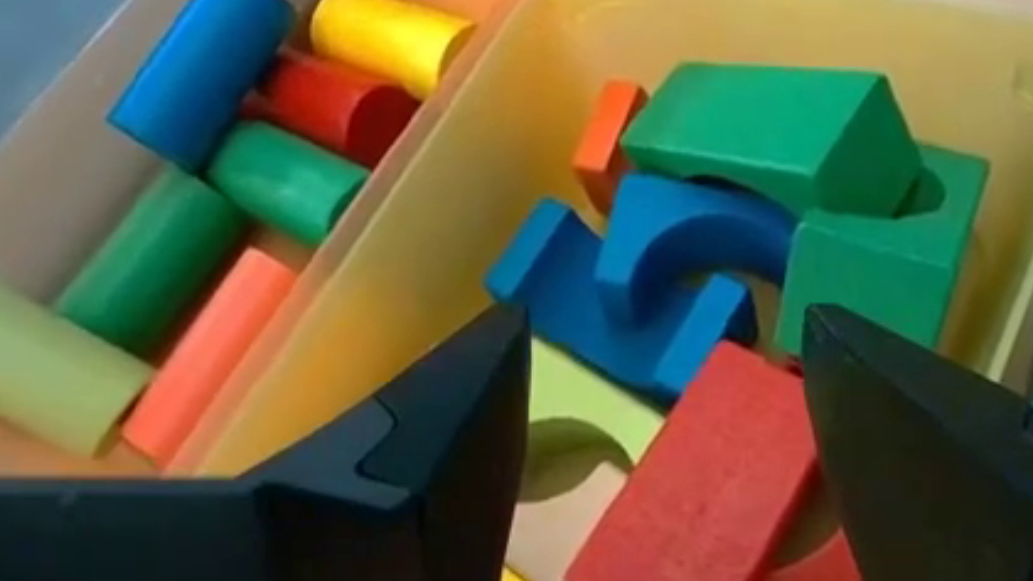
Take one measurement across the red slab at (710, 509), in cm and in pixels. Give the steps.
Physical span ≈ 2.9 cm
Edges: (638, 465), (770, 546)
Apparent span = √((770 − 638)² + (546 − 465)²) = 155 px
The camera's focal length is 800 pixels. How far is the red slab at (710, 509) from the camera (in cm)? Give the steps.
Distance from the camera = focal length × physical span ÷ apparent span = 800 × 2.9 ÷ 155 = 15.0 cm
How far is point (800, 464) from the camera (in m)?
0.151
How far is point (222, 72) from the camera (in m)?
0.246
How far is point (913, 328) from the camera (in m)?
0.150
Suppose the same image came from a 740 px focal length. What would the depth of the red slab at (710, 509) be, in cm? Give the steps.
Distance from the camera = focal length × physical span ÷ apparent span = 740 × 2.9 ÷ 155 = 13.8 cm
